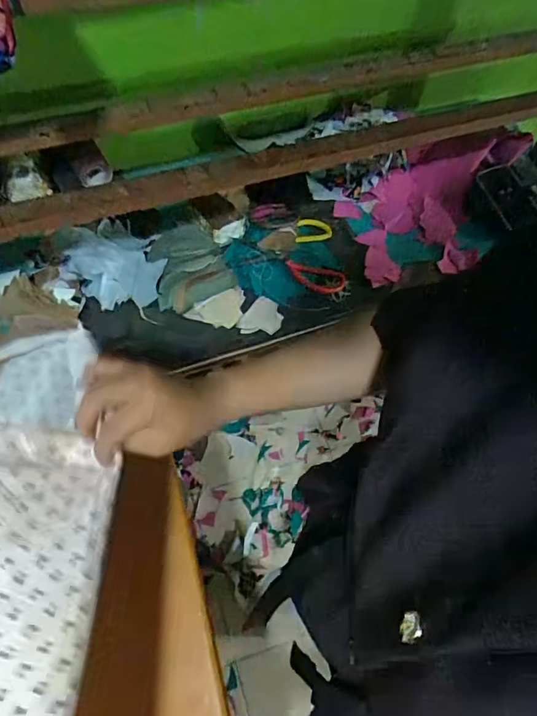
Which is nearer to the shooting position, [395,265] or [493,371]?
[493,371]

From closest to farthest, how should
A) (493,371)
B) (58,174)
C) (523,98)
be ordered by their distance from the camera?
1. (493,371)
2. (523,98)
3. (58,174)

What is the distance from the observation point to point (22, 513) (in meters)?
0.32

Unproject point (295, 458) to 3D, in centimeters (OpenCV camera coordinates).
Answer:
(7.7, 28.4, 135.6)

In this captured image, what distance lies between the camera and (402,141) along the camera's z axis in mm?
694

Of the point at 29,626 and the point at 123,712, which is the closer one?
the point at 29,626

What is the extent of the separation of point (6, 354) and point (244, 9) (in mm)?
647

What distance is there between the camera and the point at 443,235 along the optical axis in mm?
926

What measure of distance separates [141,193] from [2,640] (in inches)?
20.05

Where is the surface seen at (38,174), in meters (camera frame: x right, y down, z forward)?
(-0.389, -0.310, 0.812)

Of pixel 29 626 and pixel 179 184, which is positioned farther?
pixel 179 184

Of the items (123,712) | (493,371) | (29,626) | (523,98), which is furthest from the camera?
(523,98)

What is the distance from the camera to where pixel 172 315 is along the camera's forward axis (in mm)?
807

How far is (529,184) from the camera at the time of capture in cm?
92.1

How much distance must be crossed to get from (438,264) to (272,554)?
829 millimetres

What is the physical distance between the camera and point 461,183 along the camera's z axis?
36.50 inches

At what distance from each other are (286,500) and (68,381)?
0.99m

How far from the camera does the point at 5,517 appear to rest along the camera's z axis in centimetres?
31.1

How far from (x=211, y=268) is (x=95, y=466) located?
1.670 ft

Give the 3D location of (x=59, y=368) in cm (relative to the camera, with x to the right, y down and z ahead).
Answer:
(-17.9, 0.9, 41.1)

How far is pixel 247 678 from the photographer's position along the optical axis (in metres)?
1.12

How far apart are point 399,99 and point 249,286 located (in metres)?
0.53

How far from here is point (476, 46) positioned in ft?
2.60
